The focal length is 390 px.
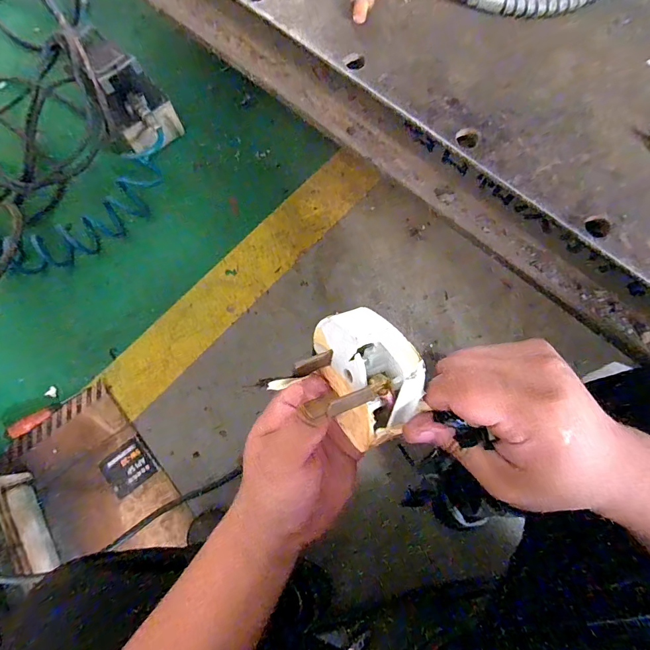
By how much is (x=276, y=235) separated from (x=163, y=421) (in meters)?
0.478

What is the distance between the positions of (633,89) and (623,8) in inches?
4.89

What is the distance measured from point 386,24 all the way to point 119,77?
2.162ft

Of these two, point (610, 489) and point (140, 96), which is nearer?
point (610, 489)

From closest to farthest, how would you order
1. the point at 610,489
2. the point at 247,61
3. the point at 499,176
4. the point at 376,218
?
the point at 610,489, the point at 499,176, the point at 247,61, the point at 376,218

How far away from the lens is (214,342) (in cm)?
85.9

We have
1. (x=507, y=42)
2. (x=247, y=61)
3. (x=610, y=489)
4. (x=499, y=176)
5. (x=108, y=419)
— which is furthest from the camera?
(x=108, y=419)

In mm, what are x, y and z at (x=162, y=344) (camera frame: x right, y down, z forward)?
(-356, 43, 860)

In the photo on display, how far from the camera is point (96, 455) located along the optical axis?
0.779 m

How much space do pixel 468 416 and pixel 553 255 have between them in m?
0.352

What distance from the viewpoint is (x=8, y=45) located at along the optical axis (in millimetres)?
1176

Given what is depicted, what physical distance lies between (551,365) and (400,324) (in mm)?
662

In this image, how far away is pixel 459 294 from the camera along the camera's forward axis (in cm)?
87.8

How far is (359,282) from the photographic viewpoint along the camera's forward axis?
2.960 ft

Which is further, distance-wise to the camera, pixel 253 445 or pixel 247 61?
pixel 247 61

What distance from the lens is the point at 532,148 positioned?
15.32 inches

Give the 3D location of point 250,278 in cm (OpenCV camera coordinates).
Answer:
(-16.9, -10.6, 88.9)

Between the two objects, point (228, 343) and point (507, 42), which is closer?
point (507, 42)

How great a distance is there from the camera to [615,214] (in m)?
0.366

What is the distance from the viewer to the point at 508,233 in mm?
483

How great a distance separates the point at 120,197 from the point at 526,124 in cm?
84.6

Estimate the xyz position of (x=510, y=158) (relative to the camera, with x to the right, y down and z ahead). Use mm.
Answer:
(182, -163, 386)

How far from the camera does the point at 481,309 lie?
872mm
